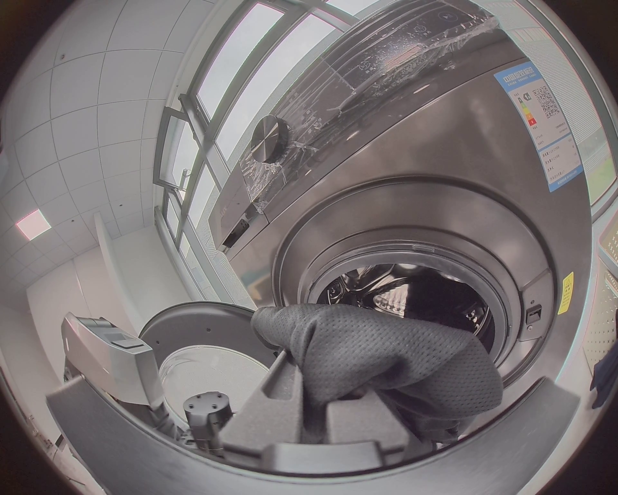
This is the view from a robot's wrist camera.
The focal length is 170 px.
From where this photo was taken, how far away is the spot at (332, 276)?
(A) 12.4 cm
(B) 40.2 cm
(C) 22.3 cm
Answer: C
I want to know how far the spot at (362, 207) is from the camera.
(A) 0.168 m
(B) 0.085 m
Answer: A
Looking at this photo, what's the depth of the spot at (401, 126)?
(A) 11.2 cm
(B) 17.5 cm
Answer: A
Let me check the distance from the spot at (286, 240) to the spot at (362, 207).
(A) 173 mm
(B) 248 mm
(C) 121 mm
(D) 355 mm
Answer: C
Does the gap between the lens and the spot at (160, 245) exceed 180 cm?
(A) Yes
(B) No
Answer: A
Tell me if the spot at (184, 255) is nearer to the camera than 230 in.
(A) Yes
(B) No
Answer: A
